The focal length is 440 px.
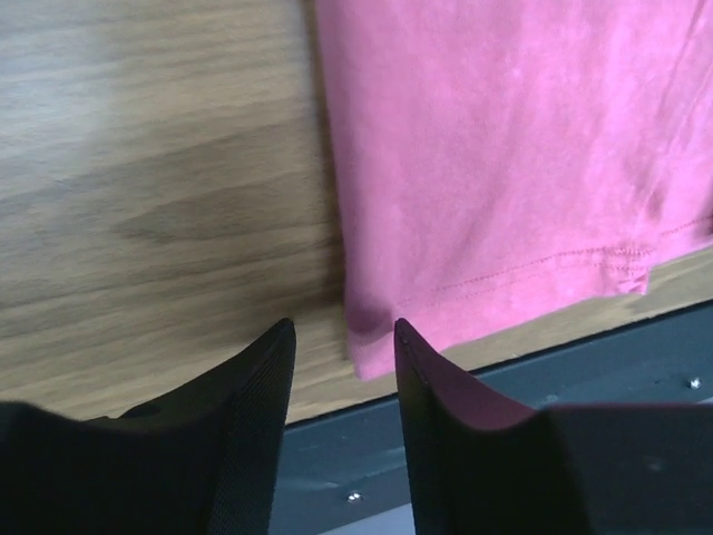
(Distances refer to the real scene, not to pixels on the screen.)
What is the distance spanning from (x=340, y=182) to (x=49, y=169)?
67 mm

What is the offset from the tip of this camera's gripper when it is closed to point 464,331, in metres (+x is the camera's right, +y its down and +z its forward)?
(0.048, 0.004, 0.023)

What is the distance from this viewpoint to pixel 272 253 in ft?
0.420

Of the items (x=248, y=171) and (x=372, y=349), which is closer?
(x=248, y=171)

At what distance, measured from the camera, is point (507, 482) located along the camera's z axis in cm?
4.3

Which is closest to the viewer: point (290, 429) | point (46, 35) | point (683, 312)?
point (46, 35)

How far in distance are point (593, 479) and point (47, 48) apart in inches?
4.23

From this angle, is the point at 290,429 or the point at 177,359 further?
the point at 290,429

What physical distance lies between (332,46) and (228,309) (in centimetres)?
8.2

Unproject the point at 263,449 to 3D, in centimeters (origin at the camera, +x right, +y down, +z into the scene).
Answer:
(-2.2, 4.0, 9.9)

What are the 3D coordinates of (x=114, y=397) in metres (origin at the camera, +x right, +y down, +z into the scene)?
(-0.083, 0.042, 0.146)

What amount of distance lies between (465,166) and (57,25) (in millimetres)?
98

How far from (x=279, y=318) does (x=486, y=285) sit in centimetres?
7.7

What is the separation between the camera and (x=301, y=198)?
0.119 meters

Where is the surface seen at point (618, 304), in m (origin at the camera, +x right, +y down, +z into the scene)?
(0.125, 0.015, 0.208)

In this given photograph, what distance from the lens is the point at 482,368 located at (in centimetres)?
21.0

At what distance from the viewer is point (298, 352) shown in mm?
160

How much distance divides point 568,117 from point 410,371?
8.8 cm

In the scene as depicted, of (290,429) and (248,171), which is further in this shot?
(290,429)

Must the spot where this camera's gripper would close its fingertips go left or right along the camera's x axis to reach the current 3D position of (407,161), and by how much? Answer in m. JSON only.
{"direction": "right", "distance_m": 0.019}

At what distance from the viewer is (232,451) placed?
0.250 ft

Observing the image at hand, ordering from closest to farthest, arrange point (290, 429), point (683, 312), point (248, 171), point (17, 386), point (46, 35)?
point (46, 35) < point (248, 171) < point (17, 386) < point (290, 429) < point (683, 312)

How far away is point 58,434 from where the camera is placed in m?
0.038

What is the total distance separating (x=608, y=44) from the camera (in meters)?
0.113

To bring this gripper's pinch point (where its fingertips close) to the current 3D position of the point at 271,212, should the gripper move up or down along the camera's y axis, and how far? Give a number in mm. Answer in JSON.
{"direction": "up", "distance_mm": 35}

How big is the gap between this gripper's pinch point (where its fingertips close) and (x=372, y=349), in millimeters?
19

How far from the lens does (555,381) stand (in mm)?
238
